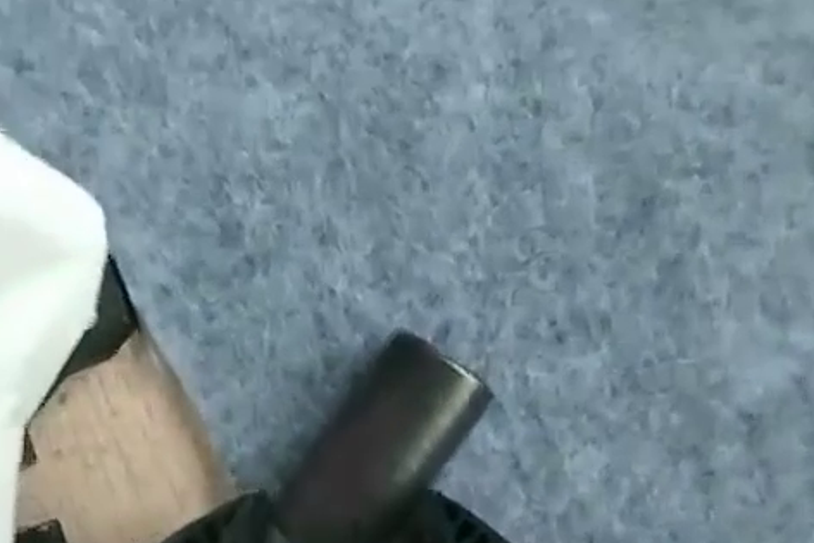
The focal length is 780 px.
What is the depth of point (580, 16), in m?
0.133
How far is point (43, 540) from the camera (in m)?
0.136
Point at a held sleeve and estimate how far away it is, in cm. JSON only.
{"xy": [380, 445], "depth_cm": 12.3}
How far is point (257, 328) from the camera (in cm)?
13.5
